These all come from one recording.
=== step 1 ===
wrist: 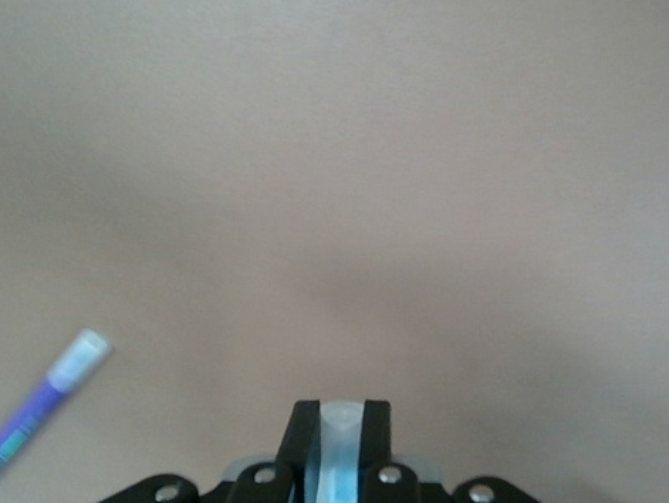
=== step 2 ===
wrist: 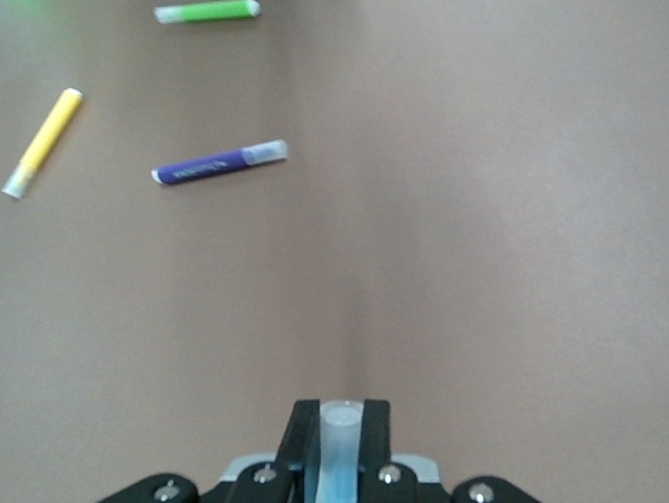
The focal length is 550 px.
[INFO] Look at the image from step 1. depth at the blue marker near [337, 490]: 16.1 centimetres.
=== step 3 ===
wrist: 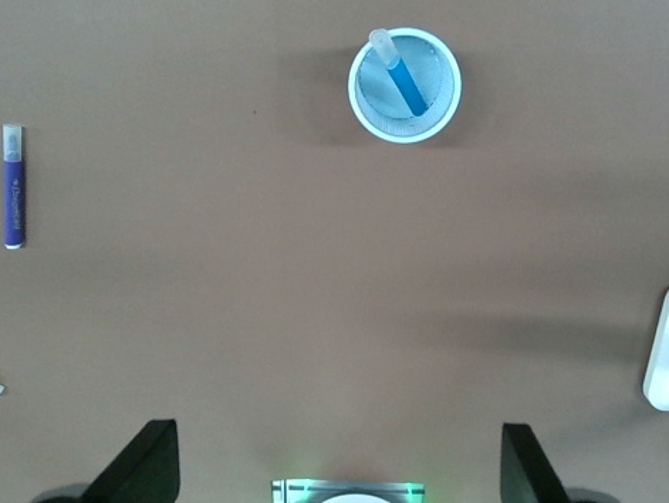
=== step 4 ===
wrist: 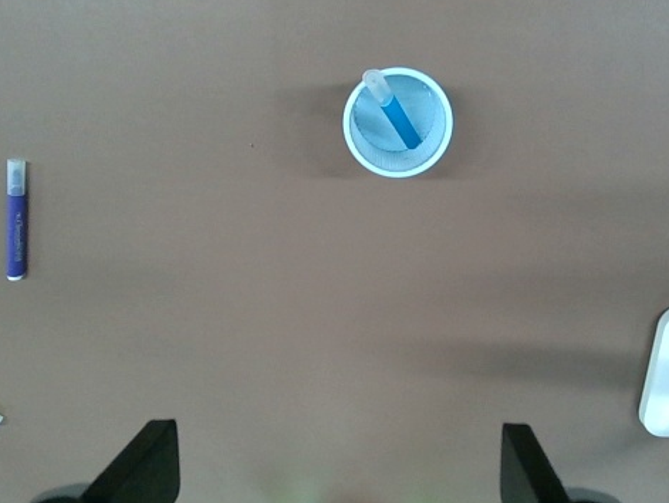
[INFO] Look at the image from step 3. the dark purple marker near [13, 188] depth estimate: 58.3 centimetres.
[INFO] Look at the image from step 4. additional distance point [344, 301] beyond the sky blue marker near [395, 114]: 13.9 centimetres.
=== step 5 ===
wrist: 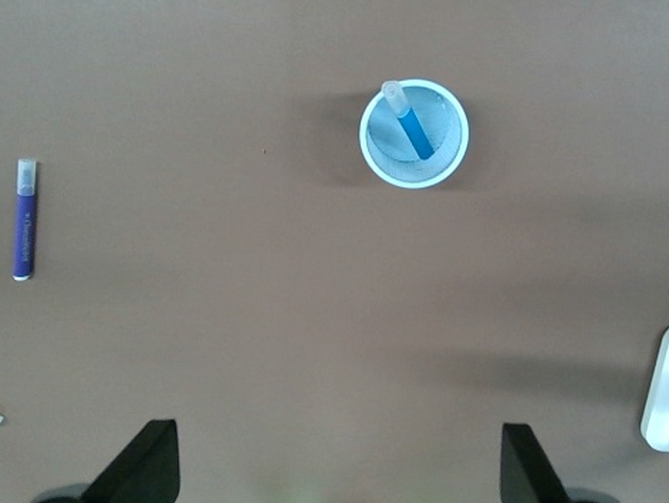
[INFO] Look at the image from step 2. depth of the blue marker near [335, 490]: 16.3 centimetres.
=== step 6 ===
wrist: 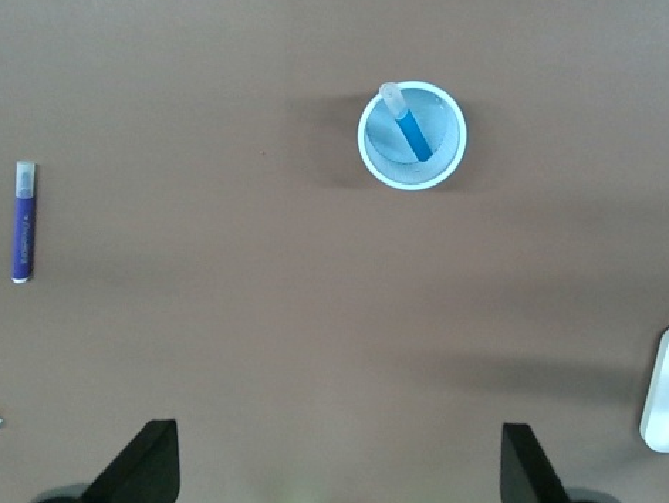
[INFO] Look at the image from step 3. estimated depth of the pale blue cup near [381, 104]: 52.6 centimetres.
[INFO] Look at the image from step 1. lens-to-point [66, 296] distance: 33.3 centimetres.
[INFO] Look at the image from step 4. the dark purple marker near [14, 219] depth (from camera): 59.4 centimetres.
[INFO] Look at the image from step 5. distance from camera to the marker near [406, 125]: 46.9 centimetres.
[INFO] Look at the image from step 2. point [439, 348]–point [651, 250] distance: 14.2 centimetres.
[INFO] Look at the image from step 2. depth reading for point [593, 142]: 35.6 centimetres.
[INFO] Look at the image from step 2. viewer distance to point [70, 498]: 42.8 centimetres.
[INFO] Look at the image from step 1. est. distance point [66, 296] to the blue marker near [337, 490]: 23.7 centimetres.
